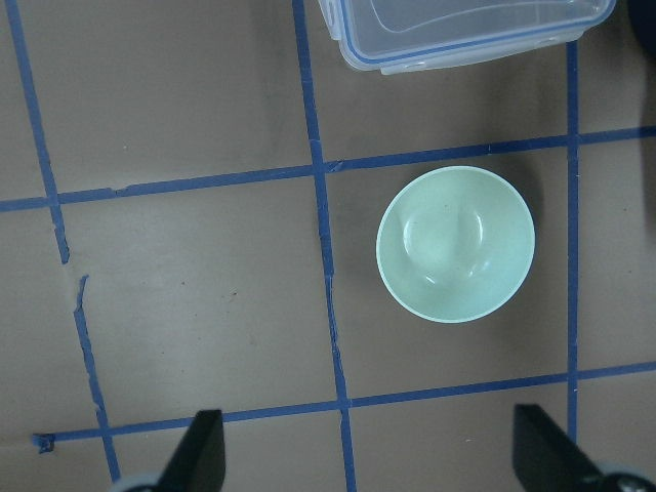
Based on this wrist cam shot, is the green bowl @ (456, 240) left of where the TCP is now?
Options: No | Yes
No
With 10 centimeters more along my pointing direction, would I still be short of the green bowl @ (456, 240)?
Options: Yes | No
Yes
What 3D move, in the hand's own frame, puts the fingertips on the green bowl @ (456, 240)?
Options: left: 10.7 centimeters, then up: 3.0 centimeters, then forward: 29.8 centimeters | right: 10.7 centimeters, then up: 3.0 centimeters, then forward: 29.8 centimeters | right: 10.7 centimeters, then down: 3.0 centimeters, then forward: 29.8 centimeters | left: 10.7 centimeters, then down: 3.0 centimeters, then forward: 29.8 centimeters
right: 10.7 centimeters, then up: 3.0 centimeters, then forward: 29.8 centimeters
